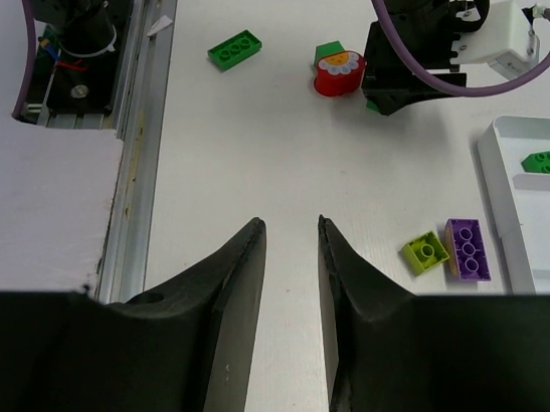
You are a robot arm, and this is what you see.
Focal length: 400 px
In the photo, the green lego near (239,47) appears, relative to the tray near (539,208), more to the left.
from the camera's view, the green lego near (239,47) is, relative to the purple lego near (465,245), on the left.
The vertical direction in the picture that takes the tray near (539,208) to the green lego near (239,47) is up.
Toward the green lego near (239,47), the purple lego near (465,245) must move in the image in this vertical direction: up.
